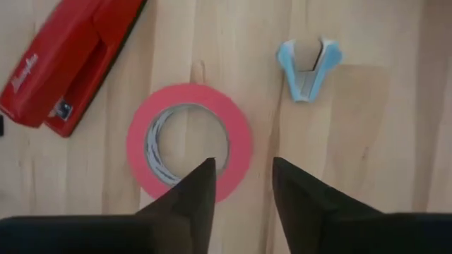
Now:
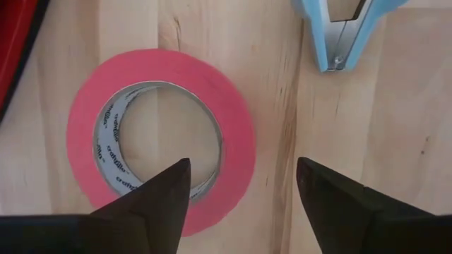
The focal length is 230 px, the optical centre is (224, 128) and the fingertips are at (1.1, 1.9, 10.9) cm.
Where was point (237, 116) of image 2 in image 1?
[240, 127]
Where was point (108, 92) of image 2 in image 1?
[157, 109]
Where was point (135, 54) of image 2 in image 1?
[176, 86]
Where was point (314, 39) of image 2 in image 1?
[289, 82]
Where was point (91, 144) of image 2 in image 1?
[143, 142]
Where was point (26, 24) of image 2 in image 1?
[106, 66]
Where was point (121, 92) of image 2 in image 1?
[166, 110]
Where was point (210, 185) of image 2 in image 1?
[220, 174]
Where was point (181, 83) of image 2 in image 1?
[205, 105]
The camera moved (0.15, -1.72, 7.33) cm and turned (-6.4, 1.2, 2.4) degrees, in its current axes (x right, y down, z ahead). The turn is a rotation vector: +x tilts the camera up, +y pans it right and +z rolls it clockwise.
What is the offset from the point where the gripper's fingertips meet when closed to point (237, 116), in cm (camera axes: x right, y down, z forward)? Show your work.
In image 1: (240, 127)
Lens distortion: small
With the camera's turn undone = (240, 127) rotated by (6.4, -1.2, -2.4) degrees = (235, 101)
Shift in y = 101 - 116 = -15 px
Pixels from centre = 101 - 128 = -27 px
Depth = (focal length * move down - pixels from centre * move ahead) / shift = (230 * (-1.72) - (-27) * 7.33) / (-15) = (-395.6 - (-197.91)) / (-15) = -197.69 / (-15) = 13.2 cm
Right of the camera = (x - centre x) * depth / focal length = (237 - 224) * 13.2 / 230 = 0.7 cm
Down from the camera = (y - centre y) * depth / focal length = (116 - 128) * 13.2 / 230 = -0.7 cm
Offset = (right, down, depth) - fingertips = (0.7, -0.7, 13.2) - (1.1, 1.9, 10.9) = (-0.4, -2.6, 2.3) cm
If I closed now, would that point be between the fingertips? no
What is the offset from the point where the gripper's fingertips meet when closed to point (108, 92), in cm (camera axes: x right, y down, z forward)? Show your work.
In image 1: (157, 109)
Lens distortion: small
With the camera's turn undone = (157, 109) rotated by (6.4, -1.2, -2.4) degrees = (149, 86)
Shift in x = 149 - 108 = 41 px
Pixels from centre = 149 - 224 = -75 px
Depth = (focal length * move right - pixels from centre * move ahead) / shift = (230 * 0.15 - (-75) * 7.33) / 41 = (34.5 - (-549.75)) / 41 = 584.25 / 41 = 14.2 cm
Right of the camera = (x - centre x) * depth / focal length = (108 - 224) * 14.2 / 230 = -7.2 cm
Down from the camera = (y - centre y) * depth / focal length = (92 - 128) * 14.2 / 230 = -2.2 cm
Offset = (right, down, depth) - fingertips = (-7.2, -2.2, 14.2) - (1.1, 1.9, 10.9) = (-8.3, -4.1, 3.3) cm
If I closed now, would that point be between the fingertips? no
